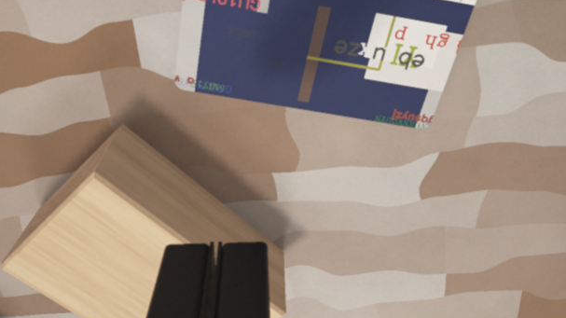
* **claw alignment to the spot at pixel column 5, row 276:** 9 centimetres to the left, 6 centimetres down.
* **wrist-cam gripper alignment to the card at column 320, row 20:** 3 centimetres to the right, 4 centimetres up.
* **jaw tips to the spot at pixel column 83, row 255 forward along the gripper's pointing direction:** 4 centimetres.
